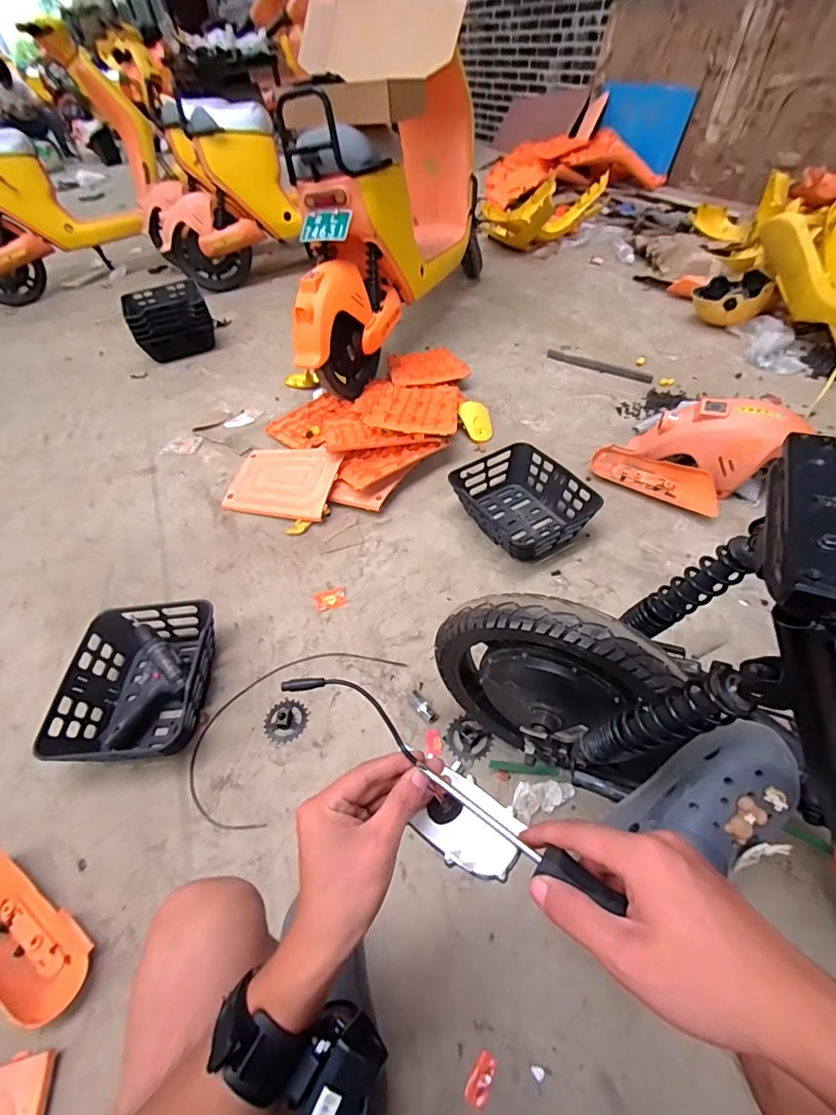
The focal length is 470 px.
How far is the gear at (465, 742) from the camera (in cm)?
87.6
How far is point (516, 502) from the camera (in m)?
1.154
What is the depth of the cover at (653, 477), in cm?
127.4
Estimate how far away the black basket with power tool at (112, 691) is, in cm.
97.3
